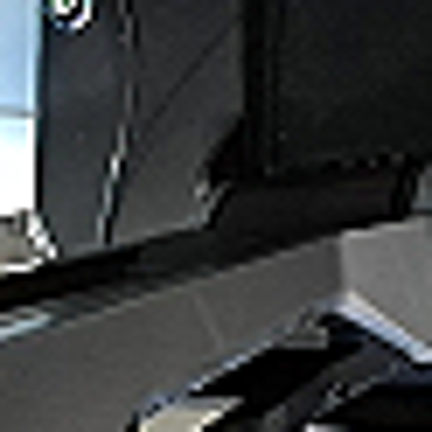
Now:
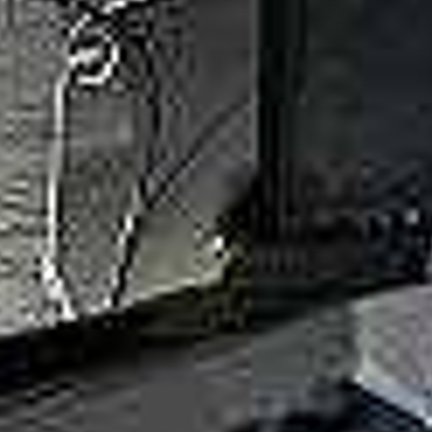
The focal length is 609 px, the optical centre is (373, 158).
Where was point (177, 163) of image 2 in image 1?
[157, 109]
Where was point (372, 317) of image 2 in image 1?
[357, 250]
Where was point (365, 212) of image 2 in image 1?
[352, 156]
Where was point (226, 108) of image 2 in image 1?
[208, 51]
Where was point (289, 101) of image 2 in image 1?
[272, 43]
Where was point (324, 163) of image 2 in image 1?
[309, 107]
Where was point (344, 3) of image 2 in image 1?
out of view
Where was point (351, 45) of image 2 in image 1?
out of view
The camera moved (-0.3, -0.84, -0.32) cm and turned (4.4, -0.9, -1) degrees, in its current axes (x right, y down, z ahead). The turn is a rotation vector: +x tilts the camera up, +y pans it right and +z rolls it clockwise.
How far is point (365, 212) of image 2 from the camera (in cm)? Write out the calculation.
In image 1: (352, 156)
Lens distortion: small
With the camera's turn undone = (352, 156) rotated by (-4.4, 0.9, 1) degrees = (361, 203)
Disparity in y = 203 − 212 = -9 px, too small to triangulate
Depth ≈ 46.9 cm
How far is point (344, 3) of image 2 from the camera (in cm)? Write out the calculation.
In image 1: out of view, so can't triangulate
Depth ≈ 53.3 cm
